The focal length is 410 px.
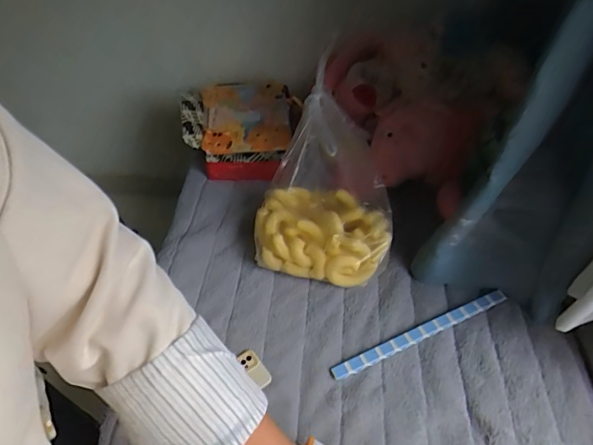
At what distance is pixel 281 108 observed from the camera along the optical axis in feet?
3.715

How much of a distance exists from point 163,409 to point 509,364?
686mm

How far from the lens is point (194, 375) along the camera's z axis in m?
0.301

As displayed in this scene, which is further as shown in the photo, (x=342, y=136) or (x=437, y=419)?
(x=342, y=136)

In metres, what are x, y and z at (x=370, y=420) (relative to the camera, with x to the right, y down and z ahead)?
(0.126, 0.336, 0.699)

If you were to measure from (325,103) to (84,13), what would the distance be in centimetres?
50.4

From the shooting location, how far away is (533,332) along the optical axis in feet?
2.570

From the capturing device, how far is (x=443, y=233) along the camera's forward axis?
770 mm

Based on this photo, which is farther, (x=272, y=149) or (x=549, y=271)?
(x=272, y=149)

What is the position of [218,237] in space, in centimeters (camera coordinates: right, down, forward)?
(-18.4, 3.6, 96.8)

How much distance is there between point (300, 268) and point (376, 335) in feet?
0.659

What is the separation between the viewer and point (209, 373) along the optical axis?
308 millimetres

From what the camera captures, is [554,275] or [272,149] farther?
[272,149]

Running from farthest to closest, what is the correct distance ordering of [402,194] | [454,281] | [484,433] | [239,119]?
1. [239,119]
2. [402,194]
3. [454,281]
4. [484,433]

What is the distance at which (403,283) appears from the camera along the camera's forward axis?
34.35 inches

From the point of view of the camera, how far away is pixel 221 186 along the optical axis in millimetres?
1043

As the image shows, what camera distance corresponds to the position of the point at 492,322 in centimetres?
81.1

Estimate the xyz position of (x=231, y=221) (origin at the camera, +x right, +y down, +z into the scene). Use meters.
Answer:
(-0.156, -0.002, 0.993)

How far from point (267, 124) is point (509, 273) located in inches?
26.02

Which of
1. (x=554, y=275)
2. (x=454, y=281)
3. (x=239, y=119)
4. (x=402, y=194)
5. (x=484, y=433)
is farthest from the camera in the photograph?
(x=239, y=119)

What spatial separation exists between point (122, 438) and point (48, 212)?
586mm

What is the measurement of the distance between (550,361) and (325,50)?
0.889 m

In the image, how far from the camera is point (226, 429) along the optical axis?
0.301 m
